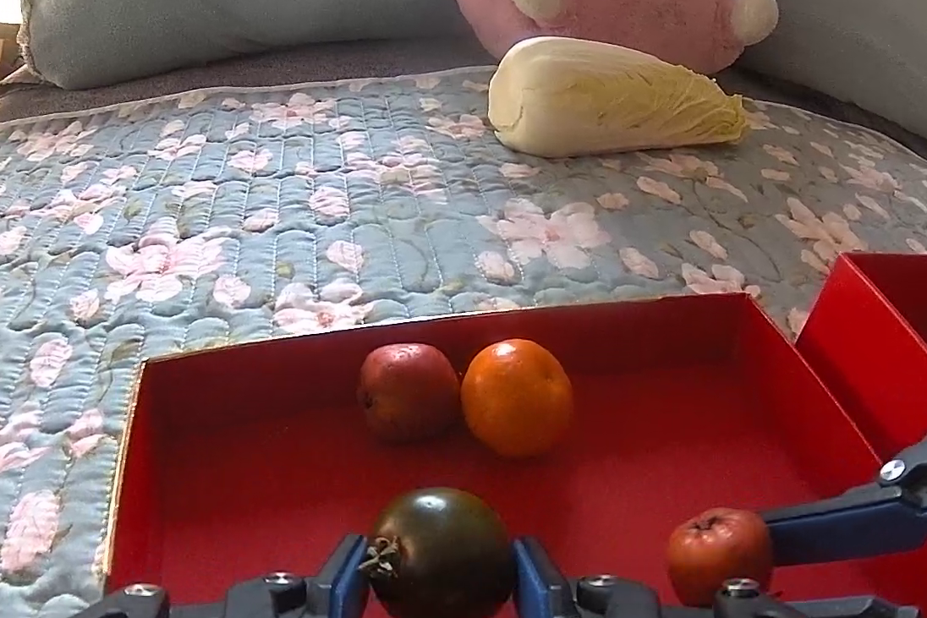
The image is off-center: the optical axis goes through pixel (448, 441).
xyz of the pale napa cabbage relative to the camera, in inches, axes x right, y down, z forward. 4.2, -7.7, 14.2
